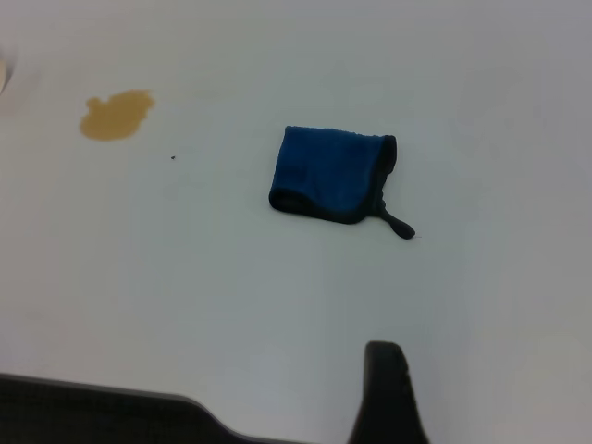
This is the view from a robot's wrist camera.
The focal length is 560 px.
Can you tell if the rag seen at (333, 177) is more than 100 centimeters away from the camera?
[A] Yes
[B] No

[B]

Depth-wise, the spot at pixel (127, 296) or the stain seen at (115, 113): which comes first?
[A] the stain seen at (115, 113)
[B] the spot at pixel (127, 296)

[B]

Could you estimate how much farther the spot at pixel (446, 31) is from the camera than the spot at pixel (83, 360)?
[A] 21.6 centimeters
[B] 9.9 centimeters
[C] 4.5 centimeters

[A]

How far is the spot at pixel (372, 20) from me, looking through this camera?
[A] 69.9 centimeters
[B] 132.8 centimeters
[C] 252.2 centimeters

[A]

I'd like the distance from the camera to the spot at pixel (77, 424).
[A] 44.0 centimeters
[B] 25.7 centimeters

[A]

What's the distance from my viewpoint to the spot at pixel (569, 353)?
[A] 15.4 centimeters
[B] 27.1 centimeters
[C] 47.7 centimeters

[C]

